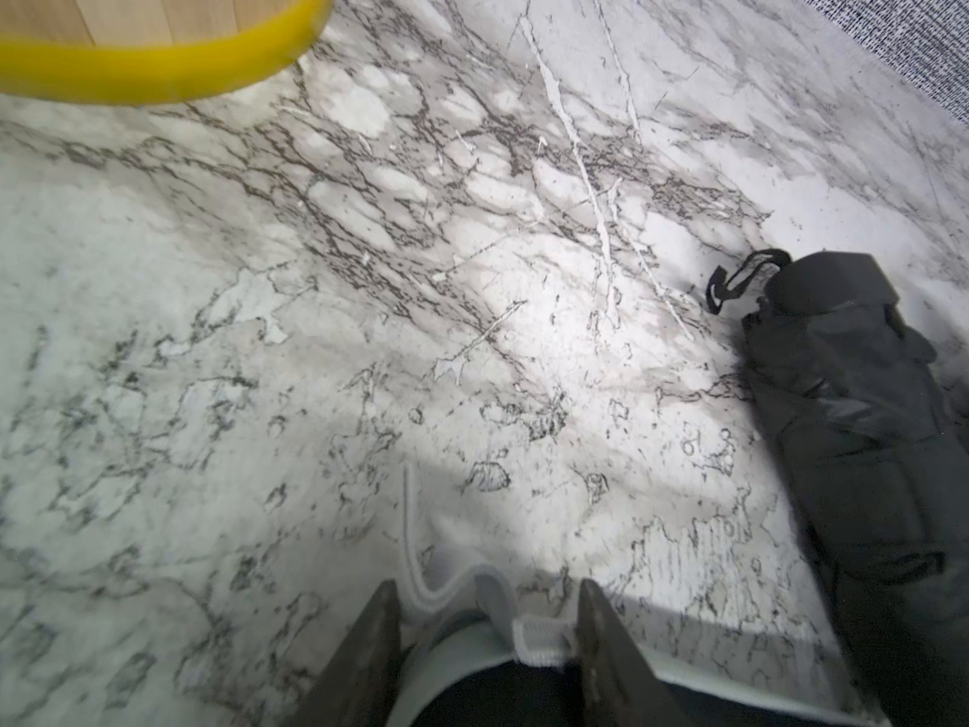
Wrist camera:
Which way is the yellow steamer basket at x=104, y=82 from the fingertips, left or right, and how far? I need it in cm. Leave out the unit. Positive means left.
Answer: 9.8
What's the sideways correction so the jaws line up with the black umbrella at x=864, y=440? I need it in cm. Leave out the unit. Count left as positive.
Answer: -12.7
